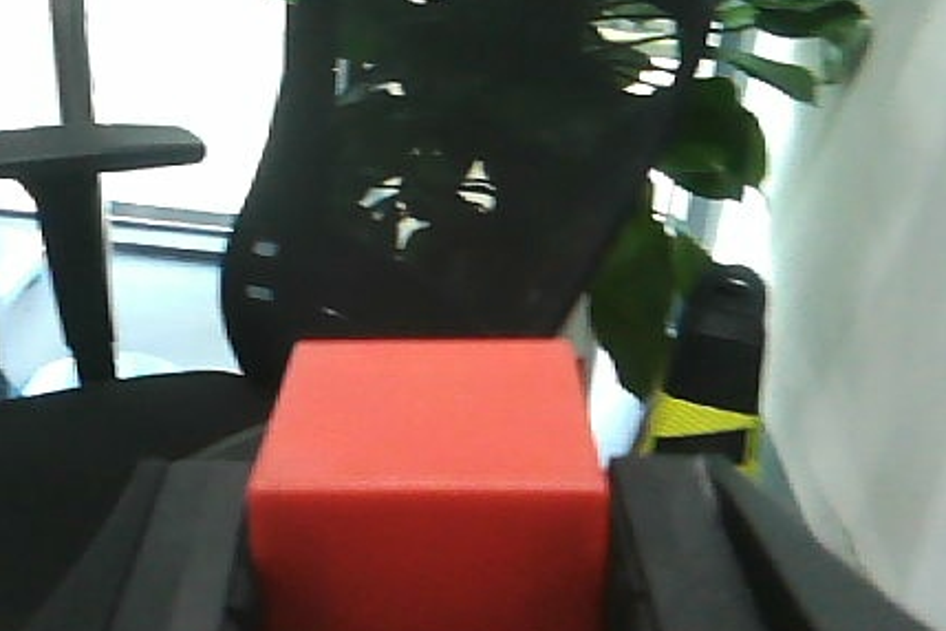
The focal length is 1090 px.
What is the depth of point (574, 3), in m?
0.97
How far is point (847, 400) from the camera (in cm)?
146.2
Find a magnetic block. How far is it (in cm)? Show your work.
Pixel: (428, 548)
Opposite edges: (252, 558), (605, 558)
Size in pixels = 605 − 252 = 353 px
Actual size ≈ 3.1 cm
Distance from the camera = focal length × actual size ÷ size in pixels = 1090 × 3.1 ÷ 353 = 9.6 cm
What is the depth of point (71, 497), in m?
0.81
